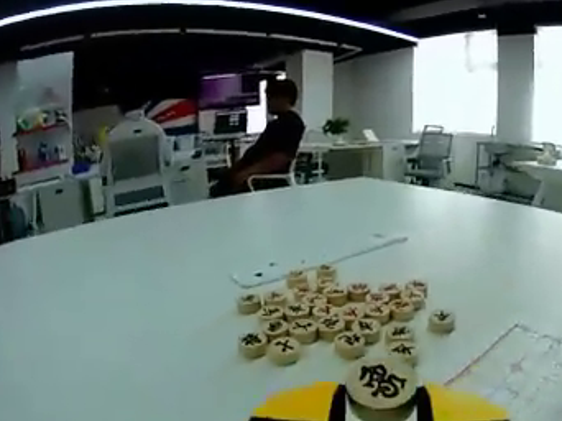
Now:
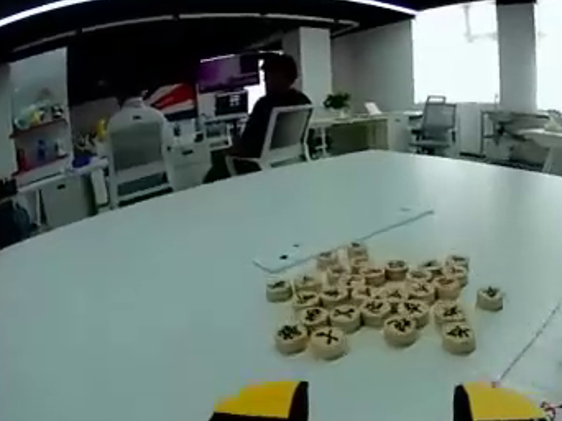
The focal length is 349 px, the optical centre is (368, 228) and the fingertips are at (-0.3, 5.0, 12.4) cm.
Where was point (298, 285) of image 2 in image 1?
[266, 300]
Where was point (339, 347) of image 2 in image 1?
[293, 355]
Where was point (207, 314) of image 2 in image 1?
[183, 321]
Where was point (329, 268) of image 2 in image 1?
[296, 287]
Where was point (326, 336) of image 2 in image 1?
[282, 345]
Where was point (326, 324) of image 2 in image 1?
[284, 334]
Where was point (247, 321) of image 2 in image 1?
[215, 330]
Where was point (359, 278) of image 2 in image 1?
[321, 297]
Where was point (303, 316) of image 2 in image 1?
[265, 327]
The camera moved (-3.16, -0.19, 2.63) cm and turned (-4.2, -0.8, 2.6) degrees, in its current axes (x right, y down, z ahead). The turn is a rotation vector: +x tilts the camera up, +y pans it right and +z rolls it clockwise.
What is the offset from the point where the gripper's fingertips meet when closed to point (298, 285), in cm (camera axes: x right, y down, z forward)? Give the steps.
In image 1: (266, 300)
Lens distortion: too large to triangulate
Estimated depth ≈ 33.3 cm
Right of the camera ≈ -6.9 cm
Down from the camera ≈ 5.6 cm
Offset = (right, down, depth) − fingertips = (-6.9, 5.6, 33.3) − (-0.3, 5.0, 12.4) = (-6.6, 0.6, 20.9) cm
Would closing now pinch that exact spot? no
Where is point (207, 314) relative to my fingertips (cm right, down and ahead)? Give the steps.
In image 1: (183, 321)
Lens distortion: too large to triangulate
Estimated depth ≈ 30.2 cm
Right of the camera ≈ -15.4 cm
Down from the camera ≈ 8.3 cm
Offset = (right, down, depth) − fingertips = (-15.4, 8.3, 30.2) − (-0.3, 5.0, 12.4) = (-15.1, 3.3, 17.8) cm
Would closing now pinch that exact spot? no
